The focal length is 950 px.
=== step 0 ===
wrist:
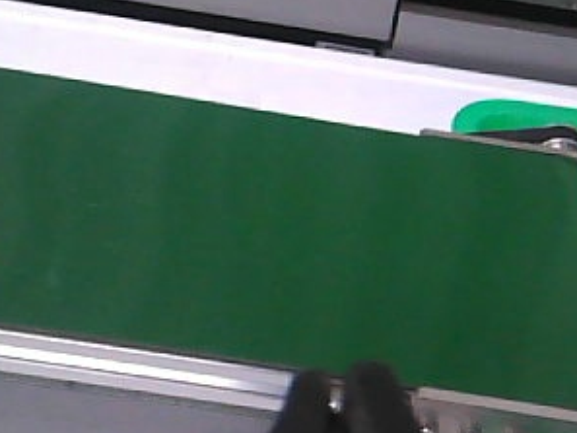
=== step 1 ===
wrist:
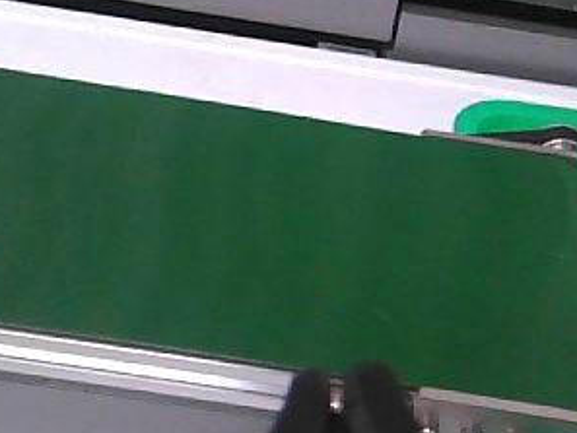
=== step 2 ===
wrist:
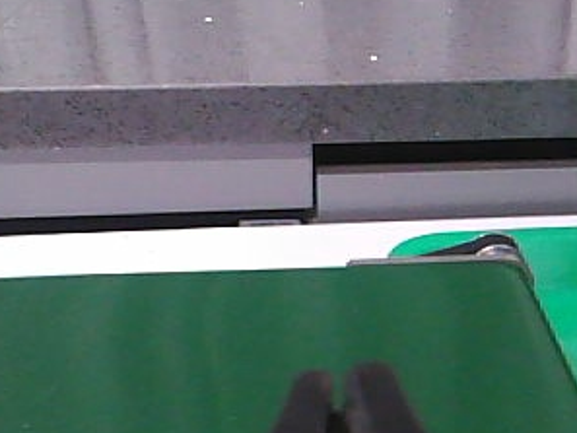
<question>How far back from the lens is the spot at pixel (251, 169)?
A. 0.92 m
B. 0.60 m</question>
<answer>B</answer>
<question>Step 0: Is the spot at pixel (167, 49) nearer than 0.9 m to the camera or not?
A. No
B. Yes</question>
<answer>B</answer>
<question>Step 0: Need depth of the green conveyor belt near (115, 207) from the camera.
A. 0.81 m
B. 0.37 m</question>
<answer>B</answer>
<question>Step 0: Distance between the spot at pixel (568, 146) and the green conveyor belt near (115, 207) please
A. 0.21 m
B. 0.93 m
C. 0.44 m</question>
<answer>A</answer>
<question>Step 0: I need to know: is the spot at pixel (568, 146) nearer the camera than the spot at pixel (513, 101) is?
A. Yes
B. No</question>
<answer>A</answer>
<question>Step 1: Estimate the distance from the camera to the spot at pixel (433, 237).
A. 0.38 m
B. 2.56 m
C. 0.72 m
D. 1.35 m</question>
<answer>A</answer>
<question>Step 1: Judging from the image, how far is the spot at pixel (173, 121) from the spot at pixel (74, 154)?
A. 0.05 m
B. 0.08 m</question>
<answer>A</answer>
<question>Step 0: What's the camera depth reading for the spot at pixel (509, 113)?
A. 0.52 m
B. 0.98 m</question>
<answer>A</answer>
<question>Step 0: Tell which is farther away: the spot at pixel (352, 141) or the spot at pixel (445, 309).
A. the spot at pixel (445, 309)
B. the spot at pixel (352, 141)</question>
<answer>B</answer>
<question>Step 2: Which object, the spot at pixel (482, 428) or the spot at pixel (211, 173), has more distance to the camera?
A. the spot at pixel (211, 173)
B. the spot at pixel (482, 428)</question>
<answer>A</answer>
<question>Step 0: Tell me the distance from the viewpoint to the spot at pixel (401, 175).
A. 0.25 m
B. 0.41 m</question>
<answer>B</answer>
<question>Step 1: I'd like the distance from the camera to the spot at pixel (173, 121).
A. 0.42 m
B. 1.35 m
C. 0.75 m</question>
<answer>A</answer>
